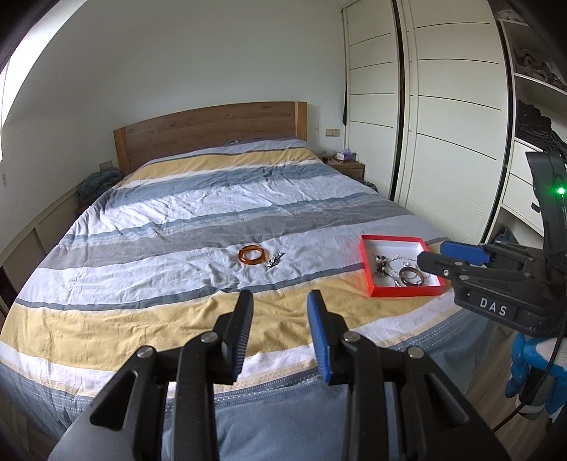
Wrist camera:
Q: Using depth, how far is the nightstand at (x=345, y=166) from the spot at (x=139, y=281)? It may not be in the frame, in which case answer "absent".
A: approximately 75.8 inches
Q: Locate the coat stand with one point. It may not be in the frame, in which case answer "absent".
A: absent
